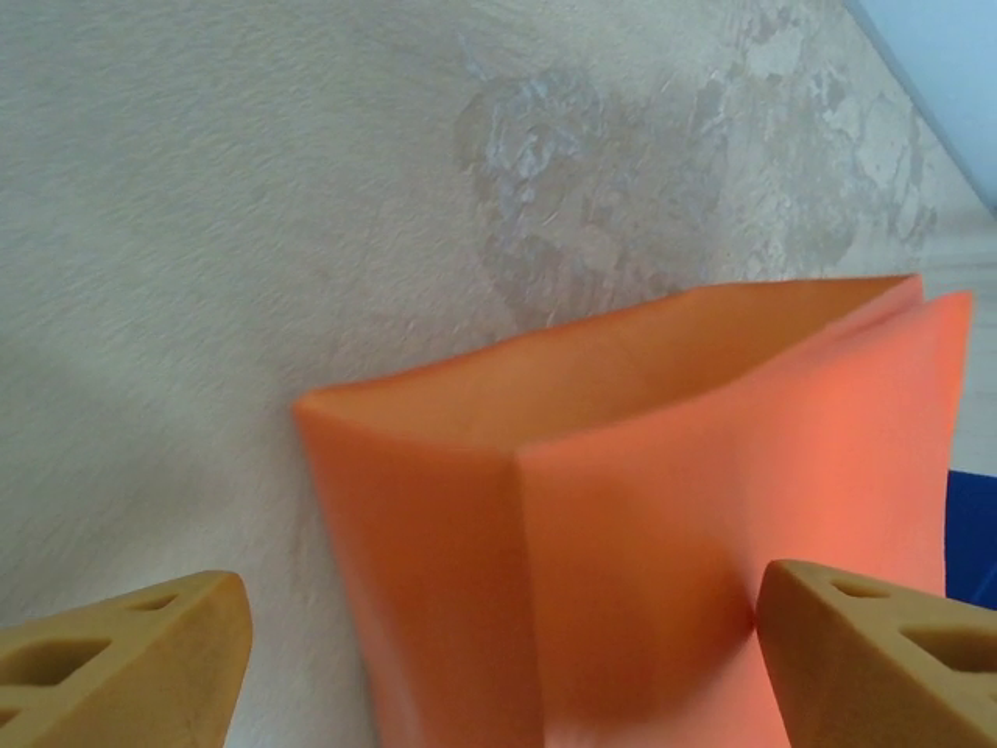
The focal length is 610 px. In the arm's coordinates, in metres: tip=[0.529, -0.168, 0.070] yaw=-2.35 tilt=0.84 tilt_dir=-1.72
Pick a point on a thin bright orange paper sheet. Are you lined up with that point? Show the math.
Thin bright orange paper sheet: at (563, 505)
Where the gripper would land, going straight down: (497, 591)
Error right in the image ≈ -0.006 m (measured in the arm's xy plane; from this camera angle, the point appears right of the landing spot)
Error up in the image ≈ 0.017 m
Image right, in the arm's axes = (cos(yaw), sin(yaw)) = (cos(-2.35), sin(-2.35)) = (-0.703, -0.711)
Image up, in the arm's axes = (-sin(yaw), cos(yaw)) = (0.711, -0.703)
Move = error right * image right + error up * image up = -0.006 * (-0.703, -0.711) + 0.017 * (0.711, -0.703) = (0.016, -0.008) m
Target = tip + move = (0.529, -0.168) + (0.016, -0.008) = (0.545, -0.176) m
Distance to move = sqrt(0.016^2 + (-0.008)^2) = 0.018 m
Lined up (within 0.02 m)? 0.018 < 0.02, so yes
